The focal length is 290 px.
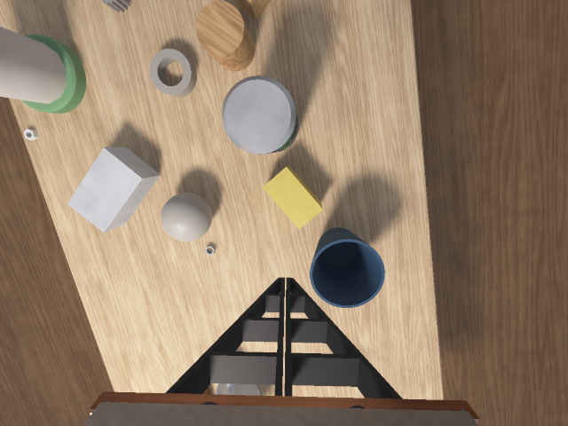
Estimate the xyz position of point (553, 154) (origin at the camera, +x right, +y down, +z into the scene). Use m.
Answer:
(0.853, -0.184, 0.912)

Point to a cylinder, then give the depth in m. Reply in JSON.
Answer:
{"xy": [225, 35], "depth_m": 0.291}

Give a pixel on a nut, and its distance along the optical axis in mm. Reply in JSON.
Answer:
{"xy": [207, 249], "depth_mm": 408}

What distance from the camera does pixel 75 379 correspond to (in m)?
1.248

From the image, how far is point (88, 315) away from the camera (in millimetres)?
451

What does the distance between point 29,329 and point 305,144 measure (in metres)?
1.495

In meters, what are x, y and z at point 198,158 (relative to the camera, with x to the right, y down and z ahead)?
(-0.114, -0.073, 0.384)

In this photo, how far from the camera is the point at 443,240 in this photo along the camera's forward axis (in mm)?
997

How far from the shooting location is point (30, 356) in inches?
48.75

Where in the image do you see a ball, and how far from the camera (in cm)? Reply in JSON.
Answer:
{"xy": [186, 216], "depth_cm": 34.1}

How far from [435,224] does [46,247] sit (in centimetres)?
144.9

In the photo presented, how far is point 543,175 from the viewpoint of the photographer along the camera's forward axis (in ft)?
3.042

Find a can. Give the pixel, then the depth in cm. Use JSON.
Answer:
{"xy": [260, 115], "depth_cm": 24.9}

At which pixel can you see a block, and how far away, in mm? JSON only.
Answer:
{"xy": [293, 197], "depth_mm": 343}

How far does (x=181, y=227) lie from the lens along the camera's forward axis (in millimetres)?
342

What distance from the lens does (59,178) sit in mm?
405

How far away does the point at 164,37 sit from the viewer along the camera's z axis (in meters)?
0.355

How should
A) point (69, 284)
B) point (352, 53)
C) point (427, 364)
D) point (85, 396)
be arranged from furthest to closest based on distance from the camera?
point (85, 396)
point (69, 284)
point (427, 364)
point (352, 53)

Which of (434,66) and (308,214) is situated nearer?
(308,214)

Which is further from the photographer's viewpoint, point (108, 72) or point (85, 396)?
point (85, 396)

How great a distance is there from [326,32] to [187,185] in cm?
25.9

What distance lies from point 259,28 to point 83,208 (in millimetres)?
310

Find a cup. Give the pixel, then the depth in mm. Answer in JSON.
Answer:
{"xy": [345, 270], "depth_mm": 384}
